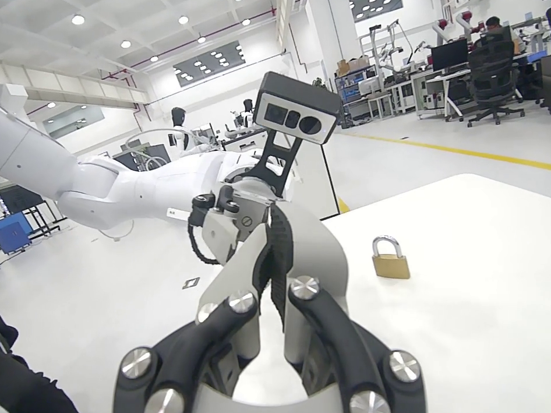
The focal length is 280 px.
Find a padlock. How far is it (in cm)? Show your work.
Pixel: (390, 258)
Opposite edges: (373, 262), (403, 255)
Apparent size = √((403 - 373)² + (262 - 255)²) = 31 px
Physical size ≈ 4.1 cm
Depth = focal length · physical size / apparent size = 280 · 4.1 / 31 = 37.0 cm
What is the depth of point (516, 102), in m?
4.295
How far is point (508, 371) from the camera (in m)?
0.216
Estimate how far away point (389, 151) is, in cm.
424.2
